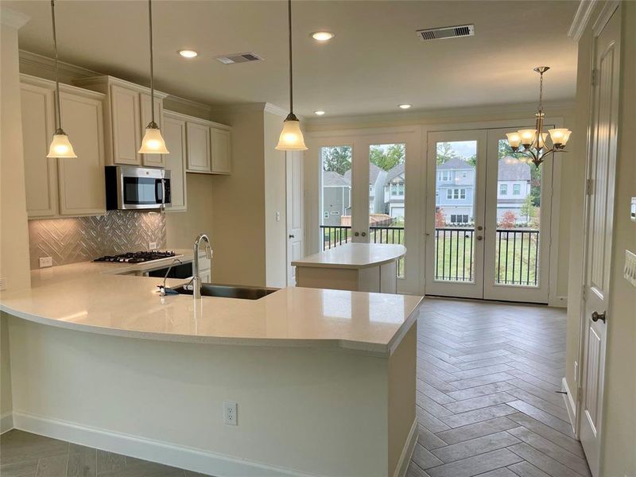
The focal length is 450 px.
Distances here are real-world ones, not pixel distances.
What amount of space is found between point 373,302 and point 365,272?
5.22 feet

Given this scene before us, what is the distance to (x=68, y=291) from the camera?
283cm

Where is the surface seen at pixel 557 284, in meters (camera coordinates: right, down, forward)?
(3.22, 0.61, 6.00)

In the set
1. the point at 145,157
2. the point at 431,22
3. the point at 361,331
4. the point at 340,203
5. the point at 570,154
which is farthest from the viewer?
the point at 340,203

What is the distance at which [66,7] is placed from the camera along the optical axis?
9.16 ft

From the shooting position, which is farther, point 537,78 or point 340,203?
point 340,203

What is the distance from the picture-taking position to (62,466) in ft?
8.27

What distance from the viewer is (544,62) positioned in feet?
13.3

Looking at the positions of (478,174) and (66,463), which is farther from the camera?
(478,174)

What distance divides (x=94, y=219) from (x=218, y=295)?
191 centimetres

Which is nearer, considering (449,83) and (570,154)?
(449,83)

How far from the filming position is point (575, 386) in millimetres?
2938

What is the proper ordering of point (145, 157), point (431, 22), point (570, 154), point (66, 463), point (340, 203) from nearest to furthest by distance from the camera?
point (66, 463)
point (431, 22)
point (145, 157)
point (570, 154)
point (340, 203)

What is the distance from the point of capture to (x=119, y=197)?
13.0 feet

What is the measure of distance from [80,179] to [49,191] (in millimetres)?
305

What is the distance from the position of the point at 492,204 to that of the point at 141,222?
455cm

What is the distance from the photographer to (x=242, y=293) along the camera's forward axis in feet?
9.96

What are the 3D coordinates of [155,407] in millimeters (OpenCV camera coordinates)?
(-911, 947, 2502)

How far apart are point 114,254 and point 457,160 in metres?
4.61

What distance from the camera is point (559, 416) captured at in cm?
305

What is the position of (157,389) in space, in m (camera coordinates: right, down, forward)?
(-0.89, 0.84, 2.48)

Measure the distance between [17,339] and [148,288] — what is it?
898mm

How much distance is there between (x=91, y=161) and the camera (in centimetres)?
383
